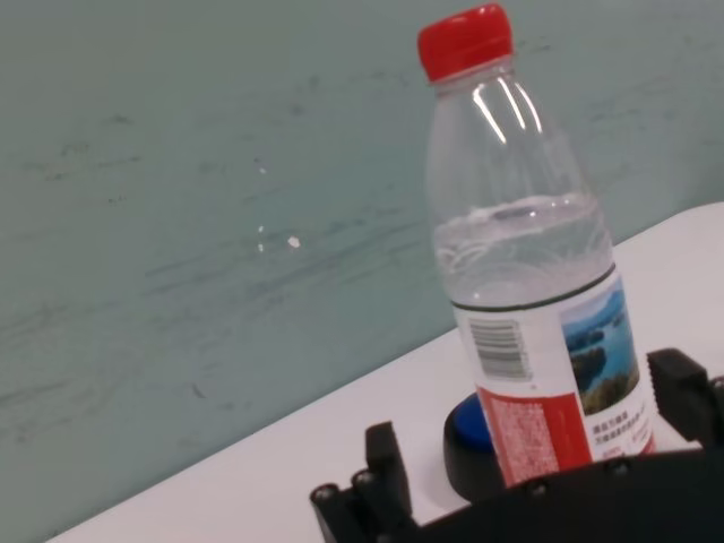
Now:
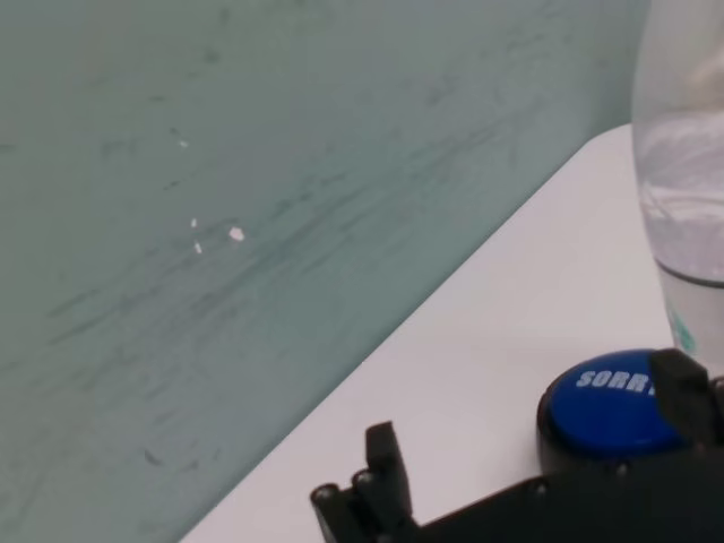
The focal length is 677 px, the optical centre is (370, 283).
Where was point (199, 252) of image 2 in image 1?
[261, 251]
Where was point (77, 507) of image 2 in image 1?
[139, 410]
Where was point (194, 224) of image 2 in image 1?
[260, 230]
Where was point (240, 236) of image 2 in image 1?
[296, 244]
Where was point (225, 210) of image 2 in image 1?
[288, 223]
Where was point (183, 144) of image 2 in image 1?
[263, 170]
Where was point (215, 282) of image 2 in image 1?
[270, 274]
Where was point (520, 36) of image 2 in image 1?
[609, 111]
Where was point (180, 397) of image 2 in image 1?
[228, 353]
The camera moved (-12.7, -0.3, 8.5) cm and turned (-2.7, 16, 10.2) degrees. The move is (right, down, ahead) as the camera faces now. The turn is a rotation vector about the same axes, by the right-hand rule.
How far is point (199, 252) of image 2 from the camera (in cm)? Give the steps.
Match in image 1: (261, 251)
Lens distortion: small
With the camera's turn undone = (261, 251) rotated by (2.7, -16, -10.2) degrees = (45, 254)
Disparity in x = 45 - 199 = -154 px
Pixels from centre = 45 - 370 = -325 px
Depth = (focal length · move right - pixels from centre · move ahead) / disparity = (677 · (-12.7) - (-325) · 8.5) / (-154) = (-8597.9 - (-2762.5)) / (-154) = -5835.4 / (-154) = 37.9 cm
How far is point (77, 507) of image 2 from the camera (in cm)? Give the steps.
Match in image 1: (139, 410)
Lens distortion: small
With the camera's turn undone = (139, 410) rotated by (2.7, -16, -10.2) degrees = (-67, 456)
Disparity in x = -67 - 77 = -144 px
Pixels from centre = -67 - 370 = -437 px
Depth = (focal length · move right - pixels from centre · move ahead) / disparity = (677 · (-12.7) - (-437) · 8.5) / (-144) = (-8597.9 - (-3714.5)) / (-144) = -4883.4 / (-144) = 33.9 cm
